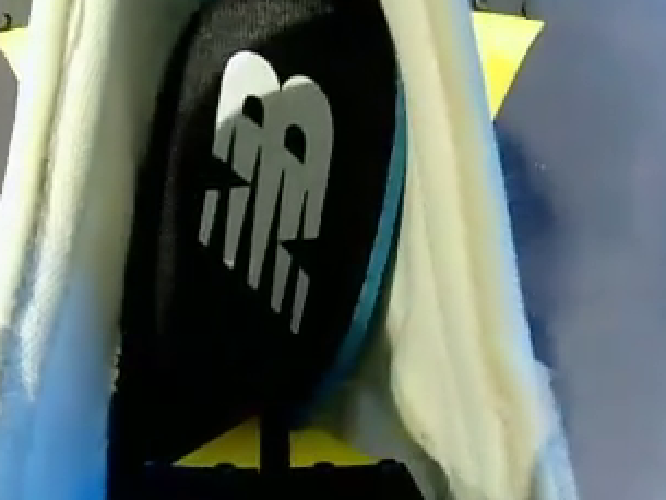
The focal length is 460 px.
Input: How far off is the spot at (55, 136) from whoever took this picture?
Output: 5.1 cm
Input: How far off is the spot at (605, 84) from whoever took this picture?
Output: 14.0 cm
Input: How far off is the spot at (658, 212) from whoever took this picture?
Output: 14.2 cm
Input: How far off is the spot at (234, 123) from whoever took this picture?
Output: 9.1 cm
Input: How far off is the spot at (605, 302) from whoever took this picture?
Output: 14.2 cm
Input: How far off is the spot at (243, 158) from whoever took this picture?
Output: 9.2 cm
